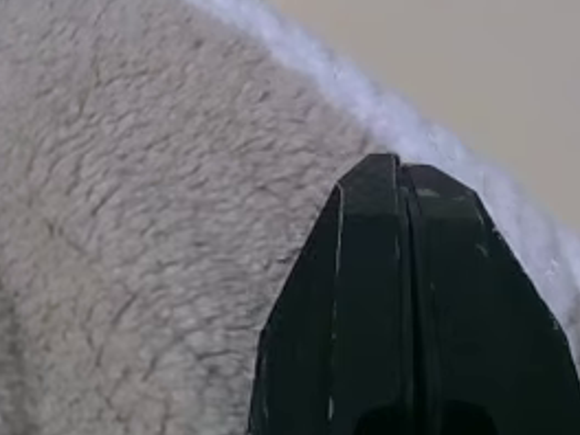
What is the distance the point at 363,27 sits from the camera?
158 mm

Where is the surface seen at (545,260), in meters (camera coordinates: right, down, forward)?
(0.036, 0.006, 0.121)

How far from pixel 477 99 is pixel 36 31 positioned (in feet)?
0.25

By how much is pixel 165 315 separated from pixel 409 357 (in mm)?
42

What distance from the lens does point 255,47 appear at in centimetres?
13.7

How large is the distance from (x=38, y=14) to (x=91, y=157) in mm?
30

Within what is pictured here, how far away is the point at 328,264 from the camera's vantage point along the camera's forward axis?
0.317ft

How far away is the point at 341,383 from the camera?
8.0 cm

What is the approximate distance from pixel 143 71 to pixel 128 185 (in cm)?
2.0

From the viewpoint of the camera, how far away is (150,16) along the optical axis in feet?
0.46

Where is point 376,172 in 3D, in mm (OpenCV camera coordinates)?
(11, -6, 113)

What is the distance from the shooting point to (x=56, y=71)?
13.1 centimetres

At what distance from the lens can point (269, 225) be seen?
0.399 ft

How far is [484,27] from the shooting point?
16.1cm

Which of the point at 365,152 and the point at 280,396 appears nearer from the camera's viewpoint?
the point at 280,396

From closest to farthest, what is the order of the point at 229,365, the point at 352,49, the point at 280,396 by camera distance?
the point at 280,396 < the point at 229,365 < the point at 352,49

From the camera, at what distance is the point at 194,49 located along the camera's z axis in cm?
13.5

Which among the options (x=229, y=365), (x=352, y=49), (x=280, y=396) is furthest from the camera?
(x=352, y=49)

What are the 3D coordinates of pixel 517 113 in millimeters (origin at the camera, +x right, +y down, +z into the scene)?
(40, -18, 149)

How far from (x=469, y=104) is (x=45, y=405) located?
85 mm

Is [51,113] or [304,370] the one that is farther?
[51,113]

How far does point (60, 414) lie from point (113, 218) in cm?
2.6

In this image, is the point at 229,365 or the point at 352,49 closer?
the point at 229,365
